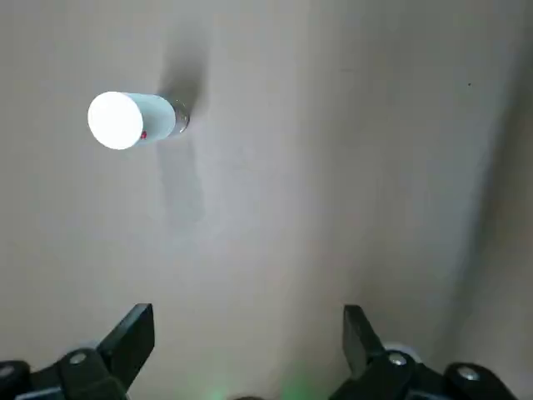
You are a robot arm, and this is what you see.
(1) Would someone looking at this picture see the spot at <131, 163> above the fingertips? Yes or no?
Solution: yes
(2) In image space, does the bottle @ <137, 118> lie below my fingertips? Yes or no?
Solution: no
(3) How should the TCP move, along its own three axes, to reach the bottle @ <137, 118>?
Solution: left 5.2 inches, up 4.6 inches and forward 7.7 inches
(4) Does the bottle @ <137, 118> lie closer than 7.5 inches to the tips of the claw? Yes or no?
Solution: no
